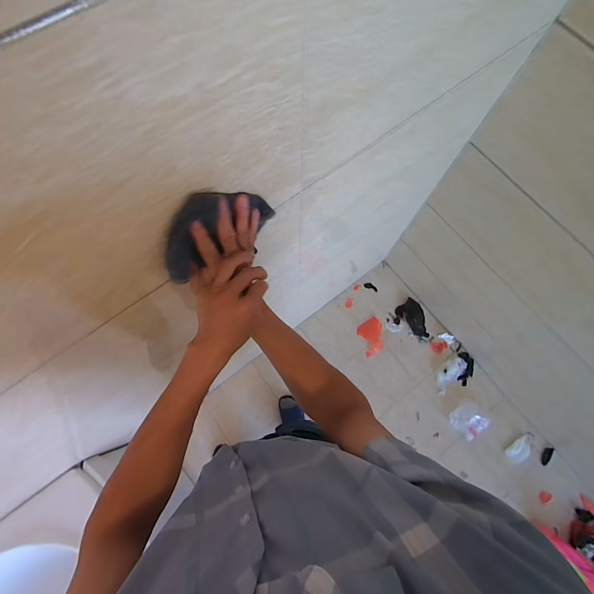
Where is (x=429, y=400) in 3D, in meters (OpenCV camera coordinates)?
(0.636, 0.494, 1.477)

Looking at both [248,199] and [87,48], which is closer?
[87,48]

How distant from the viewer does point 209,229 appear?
0.369 m

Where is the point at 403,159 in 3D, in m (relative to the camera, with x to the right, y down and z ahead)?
(0.220, -0.283, 0.636)

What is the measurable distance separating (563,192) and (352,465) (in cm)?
82.6

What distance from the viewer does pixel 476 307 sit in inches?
51.72

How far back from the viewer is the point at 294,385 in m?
0.467

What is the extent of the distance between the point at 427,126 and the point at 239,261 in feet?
1.511

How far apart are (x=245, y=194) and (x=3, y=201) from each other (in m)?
0.222

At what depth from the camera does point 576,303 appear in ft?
2.851

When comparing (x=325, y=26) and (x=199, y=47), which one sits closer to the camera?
(x=199, y=47)

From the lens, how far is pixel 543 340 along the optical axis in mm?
1092

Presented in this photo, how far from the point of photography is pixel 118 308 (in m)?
0.407

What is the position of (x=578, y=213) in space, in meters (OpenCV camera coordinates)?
(0.668, -0.199, 0.731)

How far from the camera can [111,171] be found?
24.9 cm

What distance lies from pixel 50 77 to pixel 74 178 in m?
0.072

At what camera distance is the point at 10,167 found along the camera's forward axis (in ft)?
0.660

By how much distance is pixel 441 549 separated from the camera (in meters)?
0.228

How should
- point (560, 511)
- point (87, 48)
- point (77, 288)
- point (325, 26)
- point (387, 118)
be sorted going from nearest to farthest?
1. point (87, 48)
2. point (325, 26)
3. point (77, 288)
4. point (387, 118)
5. point (560, 511)

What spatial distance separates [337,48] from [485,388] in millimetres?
1573

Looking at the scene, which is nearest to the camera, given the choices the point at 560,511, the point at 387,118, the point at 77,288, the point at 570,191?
the point at 77,288

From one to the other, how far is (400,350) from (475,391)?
1.255ft

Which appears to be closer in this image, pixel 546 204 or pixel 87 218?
pixel 87 218
